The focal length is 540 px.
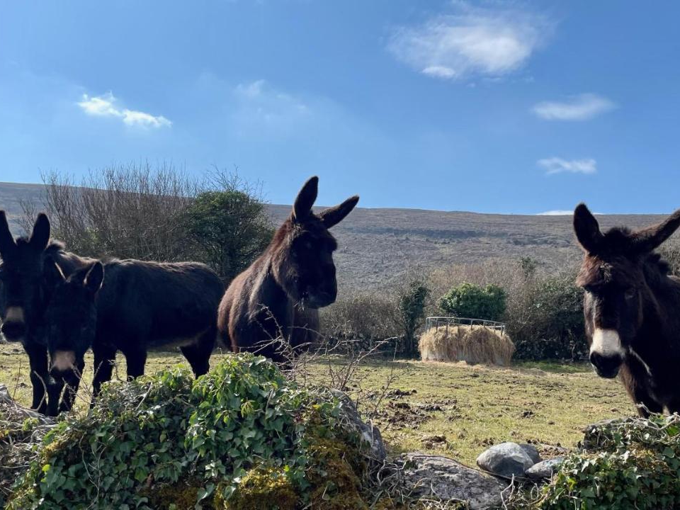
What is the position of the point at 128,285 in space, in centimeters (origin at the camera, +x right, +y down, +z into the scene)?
(-263, 39, 683)

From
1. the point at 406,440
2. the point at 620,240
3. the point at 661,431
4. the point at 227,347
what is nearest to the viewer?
the point at 661,431

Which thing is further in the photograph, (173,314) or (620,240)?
(173,314)

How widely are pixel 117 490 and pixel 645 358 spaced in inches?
168

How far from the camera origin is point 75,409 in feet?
14.7

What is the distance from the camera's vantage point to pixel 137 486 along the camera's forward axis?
3.74 meters

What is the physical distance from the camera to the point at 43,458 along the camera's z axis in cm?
383

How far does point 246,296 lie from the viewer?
19.1 feet

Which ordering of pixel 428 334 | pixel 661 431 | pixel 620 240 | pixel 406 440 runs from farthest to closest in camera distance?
pixel 428 334, pixel 406 440, pixel 620 240, pixel 661 431

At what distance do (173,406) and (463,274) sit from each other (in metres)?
28.0

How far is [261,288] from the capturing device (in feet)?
18.4

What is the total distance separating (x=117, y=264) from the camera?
699 centimetres

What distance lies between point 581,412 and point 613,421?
629 centimetres

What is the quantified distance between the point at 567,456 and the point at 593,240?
1.80m

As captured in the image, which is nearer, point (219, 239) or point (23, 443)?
point (23, 443)

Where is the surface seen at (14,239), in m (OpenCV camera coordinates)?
(-3.57, -0.17, 6.07)

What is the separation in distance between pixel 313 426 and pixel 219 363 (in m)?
0.79

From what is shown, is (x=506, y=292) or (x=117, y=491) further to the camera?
(x=506, y=292)

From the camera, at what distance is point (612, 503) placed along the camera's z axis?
11.2 ft

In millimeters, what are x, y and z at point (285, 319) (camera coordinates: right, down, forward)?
(-554, 669, 5564)

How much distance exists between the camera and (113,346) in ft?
21.4

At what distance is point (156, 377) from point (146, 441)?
47 cm

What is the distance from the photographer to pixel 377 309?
2502cm
